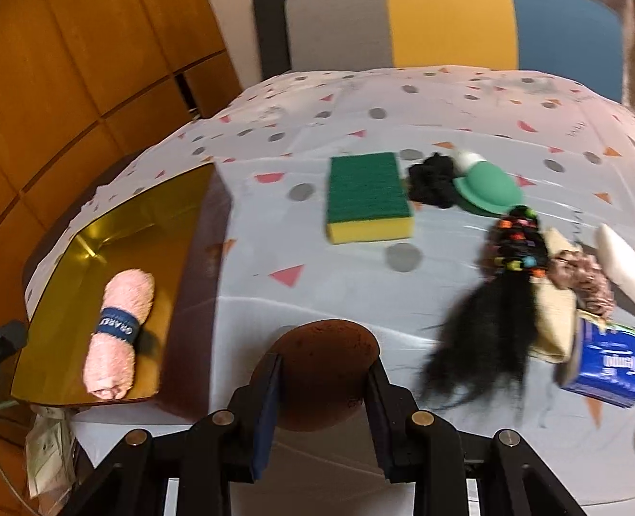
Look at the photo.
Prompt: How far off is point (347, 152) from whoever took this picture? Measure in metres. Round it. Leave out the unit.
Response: 0.36

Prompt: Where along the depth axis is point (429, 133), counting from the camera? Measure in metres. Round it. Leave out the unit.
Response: 0.37

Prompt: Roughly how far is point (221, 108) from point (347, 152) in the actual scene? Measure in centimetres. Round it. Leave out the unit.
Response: 120

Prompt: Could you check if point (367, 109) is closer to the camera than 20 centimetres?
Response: No

